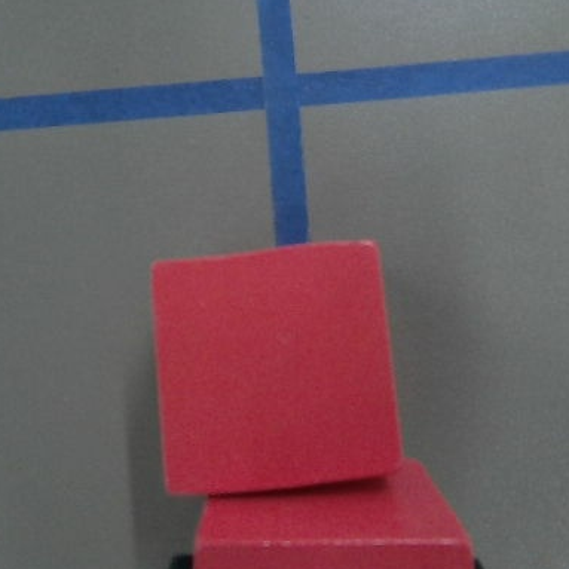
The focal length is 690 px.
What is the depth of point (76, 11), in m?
0.21
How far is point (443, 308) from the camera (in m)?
0.20
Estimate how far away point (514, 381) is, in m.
0.19
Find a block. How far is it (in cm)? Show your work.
Pixel: (277, 376)
Opposite edges: (260, 252), (286, 488)
Apparent size = √((286 − 260)² + (488 − 252)²) = 237 px
Actual size ≈ 5.0 cm
Distance = focal length × actual size / apparent size = 690 × 5.0 / 237 = 14.6 cm
